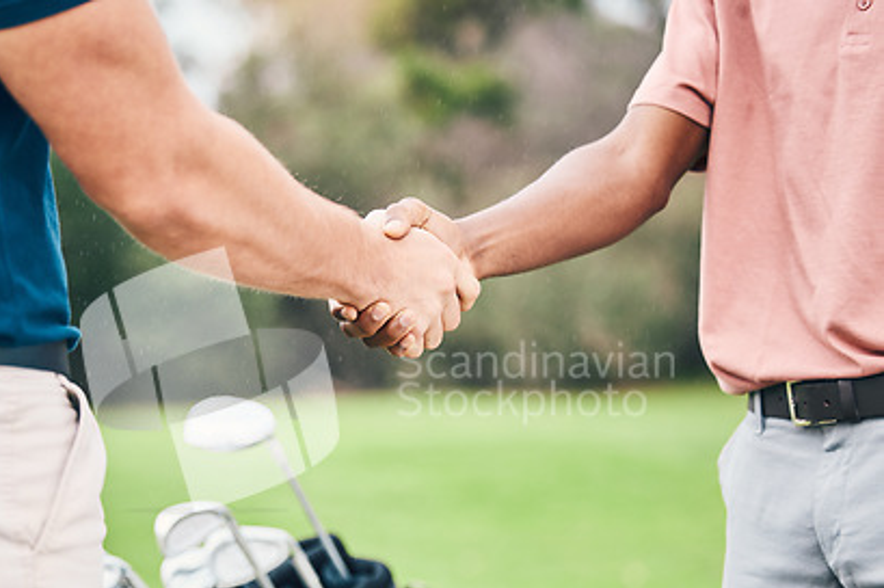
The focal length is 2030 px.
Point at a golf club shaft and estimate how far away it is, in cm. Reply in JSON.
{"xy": [307, 509], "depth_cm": 259.6}
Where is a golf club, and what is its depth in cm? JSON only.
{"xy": [249, 433], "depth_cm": 232.5}
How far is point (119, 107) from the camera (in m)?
1.635
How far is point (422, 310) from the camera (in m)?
2.211
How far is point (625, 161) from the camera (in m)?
2.198
